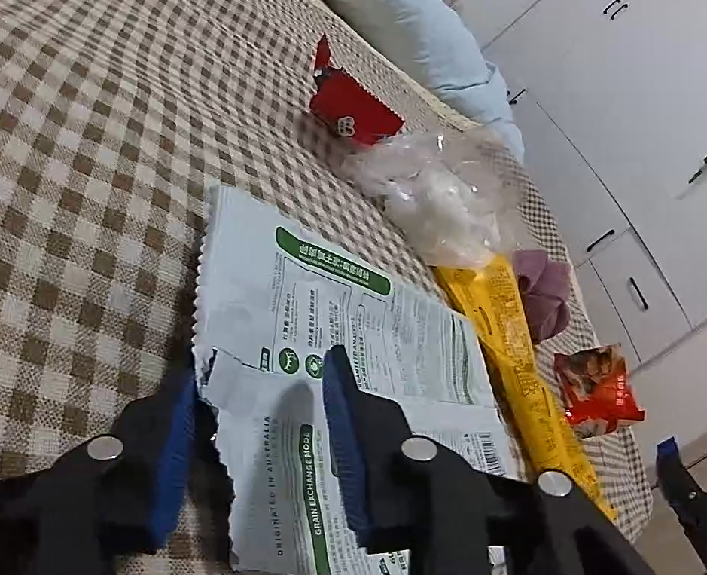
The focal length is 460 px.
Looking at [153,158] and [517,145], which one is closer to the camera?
[153,158]

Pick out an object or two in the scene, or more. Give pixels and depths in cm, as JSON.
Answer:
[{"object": "small red wrapper", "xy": [356, 107], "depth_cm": 27.6}, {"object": "flat white-and-green printed wrapper", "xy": [345, 314], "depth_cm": 15.2}]

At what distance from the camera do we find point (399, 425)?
0.297ft

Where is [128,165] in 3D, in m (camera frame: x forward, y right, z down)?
(0.125, -0.068, -0.037)

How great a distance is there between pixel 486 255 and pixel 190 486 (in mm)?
254

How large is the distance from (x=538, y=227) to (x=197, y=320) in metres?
0.960

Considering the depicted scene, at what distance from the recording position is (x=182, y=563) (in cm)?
8.0

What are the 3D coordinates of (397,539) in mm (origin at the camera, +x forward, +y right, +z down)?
(68, 9, 41)

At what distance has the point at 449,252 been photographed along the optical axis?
0.283 metres

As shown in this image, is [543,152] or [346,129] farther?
[543,152]

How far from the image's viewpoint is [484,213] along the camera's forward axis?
36.6 centimetres

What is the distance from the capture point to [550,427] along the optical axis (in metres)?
0.249

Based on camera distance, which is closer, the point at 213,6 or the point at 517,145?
the point at 213,6

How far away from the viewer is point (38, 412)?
0.239 feet

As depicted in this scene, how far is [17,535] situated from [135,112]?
0.139m

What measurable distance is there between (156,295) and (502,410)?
212 mm

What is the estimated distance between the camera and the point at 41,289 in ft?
0.280

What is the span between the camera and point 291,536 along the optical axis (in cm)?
10.1
